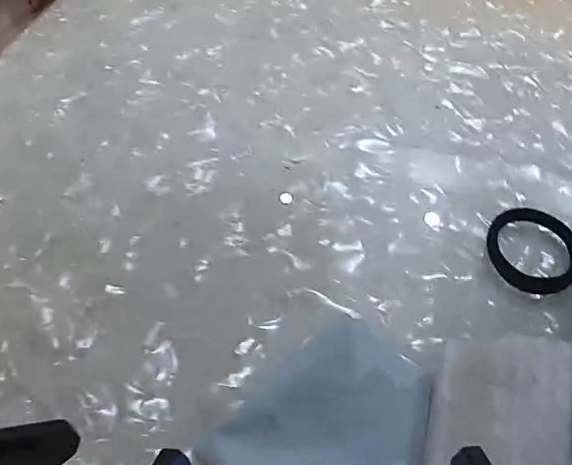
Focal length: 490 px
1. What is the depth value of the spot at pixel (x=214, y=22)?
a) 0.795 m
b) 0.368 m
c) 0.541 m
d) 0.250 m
b)
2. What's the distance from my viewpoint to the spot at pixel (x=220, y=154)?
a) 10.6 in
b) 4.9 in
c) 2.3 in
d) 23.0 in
a)
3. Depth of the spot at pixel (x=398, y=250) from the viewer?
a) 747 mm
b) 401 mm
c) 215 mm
c)
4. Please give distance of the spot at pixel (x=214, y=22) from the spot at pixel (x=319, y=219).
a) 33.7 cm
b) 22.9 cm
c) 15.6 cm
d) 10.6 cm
b)
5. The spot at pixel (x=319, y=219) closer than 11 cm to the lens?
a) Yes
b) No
b)
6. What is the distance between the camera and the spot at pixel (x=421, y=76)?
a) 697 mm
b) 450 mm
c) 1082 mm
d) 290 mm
d)
